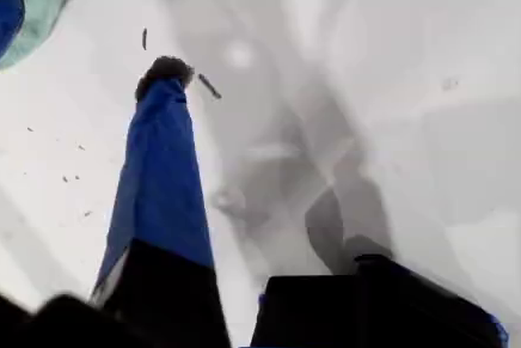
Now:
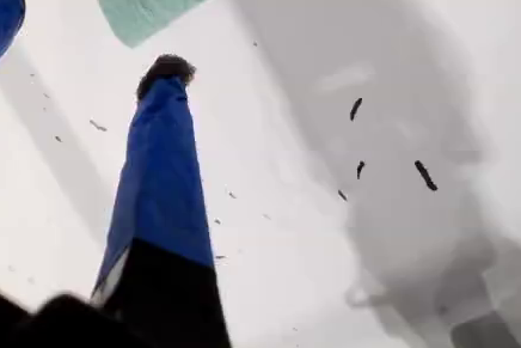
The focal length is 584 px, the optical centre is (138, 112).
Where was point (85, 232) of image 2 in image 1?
out of view
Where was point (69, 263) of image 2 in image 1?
out of view
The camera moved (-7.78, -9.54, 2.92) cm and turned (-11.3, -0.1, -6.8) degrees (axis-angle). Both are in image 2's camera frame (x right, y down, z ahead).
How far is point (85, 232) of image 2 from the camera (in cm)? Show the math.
In image 1: out of view, so can't triangulate
Depth by eye ≈ 36.0 cm
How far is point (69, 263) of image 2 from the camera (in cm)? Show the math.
In image 1: out of view, so can't triangulate
Depth by eye ≈ 38.2 cm
